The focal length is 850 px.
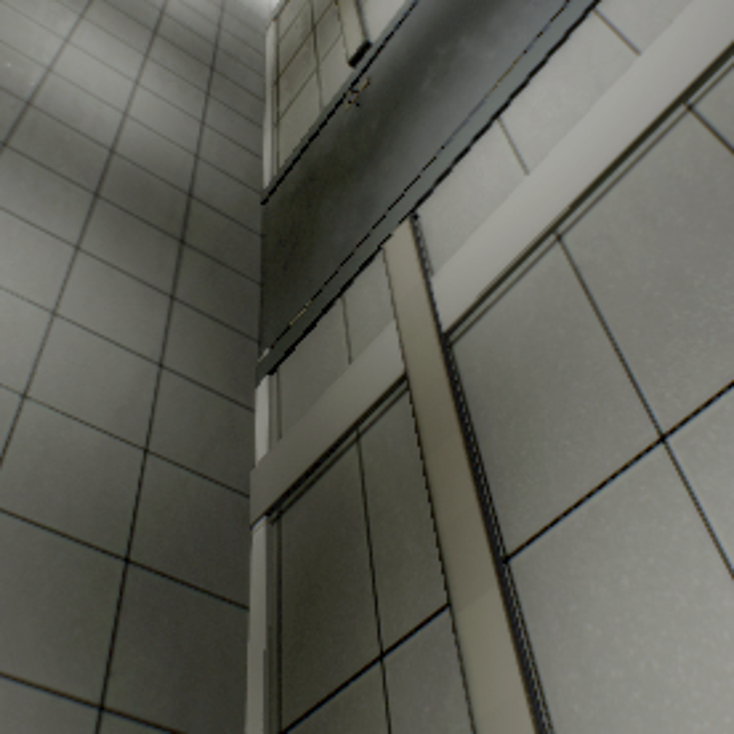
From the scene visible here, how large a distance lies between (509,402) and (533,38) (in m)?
1.57

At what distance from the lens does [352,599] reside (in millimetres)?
2607

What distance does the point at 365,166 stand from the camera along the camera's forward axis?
159 inches

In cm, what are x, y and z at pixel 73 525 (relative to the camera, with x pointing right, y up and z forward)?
(-98, -51, 278)

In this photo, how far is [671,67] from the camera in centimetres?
239

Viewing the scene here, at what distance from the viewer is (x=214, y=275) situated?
4.33 metres

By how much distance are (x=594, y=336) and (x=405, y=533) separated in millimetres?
784

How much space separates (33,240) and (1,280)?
1.16ft

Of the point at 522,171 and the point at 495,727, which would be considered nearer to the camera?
the point at 495,727

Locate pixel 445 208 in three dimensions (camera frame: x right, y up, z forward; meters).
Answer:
(0.28, 0.61, 3.20)

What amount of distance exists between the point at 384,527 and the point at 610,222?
1.10m

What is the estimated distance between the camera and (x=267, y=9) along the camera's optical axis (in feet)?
27.0

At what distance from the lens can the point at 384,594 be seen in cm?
249

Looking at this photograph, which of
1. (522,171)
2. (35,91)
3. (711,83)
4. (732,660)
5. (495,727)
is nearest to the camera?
(732,660)

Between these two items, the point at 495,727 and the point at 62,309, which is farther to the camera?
the point at 62,309

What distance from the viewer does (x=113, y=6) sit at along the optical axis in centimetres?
584

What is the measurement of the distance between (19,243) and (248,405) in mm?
1227

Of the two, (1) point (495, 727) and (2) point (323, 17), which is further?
(2) point (323, 17)

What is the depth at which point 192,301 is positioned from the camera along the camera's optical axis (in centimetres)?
405

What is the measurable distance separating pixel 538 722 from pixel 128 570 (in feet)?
4.95

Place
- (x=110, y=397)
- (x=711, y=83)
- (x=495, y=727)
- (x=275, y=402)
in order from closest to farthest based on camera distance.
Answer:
1. (x=495, y=727)
2. (x=711, y=83)
3. (x=110, y=397)
4. (x=275, y=402)

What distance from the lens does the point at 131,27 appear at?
19.0ft

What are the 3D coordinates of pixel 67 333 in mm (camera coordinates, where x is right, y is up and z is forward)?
(-1224, 145, 3342)
